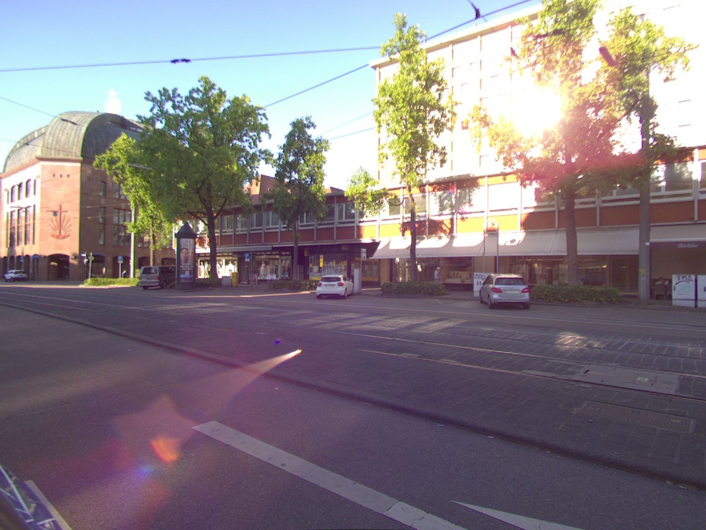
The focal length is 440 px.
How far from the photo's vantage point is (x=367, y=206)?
29.3m

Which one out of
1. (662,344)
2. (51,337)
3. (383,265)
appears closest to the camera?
(662,344)

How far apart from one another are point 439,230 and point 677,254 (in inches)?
554

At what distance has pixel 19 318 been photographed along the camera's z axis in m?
13.0

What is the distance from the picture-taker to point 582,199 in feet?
84.7

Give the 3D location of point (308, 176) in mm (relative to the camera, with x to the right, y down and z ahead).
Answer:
(-3651, -7135, 36407)

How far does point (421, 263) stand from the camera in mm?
35063

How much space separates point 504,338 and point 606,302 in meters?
14.5

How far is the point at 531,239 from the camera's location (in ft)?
89.4

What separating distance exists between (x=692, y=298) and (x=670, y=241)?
3.39 metres

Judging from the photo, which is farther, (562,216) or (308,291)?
(308,291)

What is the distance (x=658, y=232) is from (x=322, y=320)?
779 inches

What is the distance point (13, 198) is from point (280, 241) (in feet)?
178

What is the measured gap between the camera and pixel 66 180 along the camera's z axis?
60.2m

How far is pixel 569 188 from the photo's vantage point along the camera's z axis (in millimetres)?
22119

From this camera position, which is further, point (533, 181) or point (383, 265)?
point (383, 265)

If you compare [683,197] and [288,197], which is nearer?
[683,197]

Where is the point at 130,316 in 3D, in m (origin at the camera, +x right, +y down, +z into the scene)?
(-6.50, 1.46, 12.97)

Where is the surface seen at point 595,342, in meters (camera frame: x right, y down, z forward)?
(4.70, 1.45, 8.44)

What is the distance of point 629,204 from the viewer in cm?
2421

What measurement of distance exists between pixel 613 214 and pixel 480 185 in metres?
8.36

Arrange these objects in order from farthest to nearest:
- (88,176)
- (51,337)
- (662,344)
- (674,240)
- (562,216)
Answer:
1. (88,176)
2. (562,216)
3. (674,240)
4. (51,337)
5. (662,344)

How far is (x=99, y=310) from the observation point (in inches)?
592
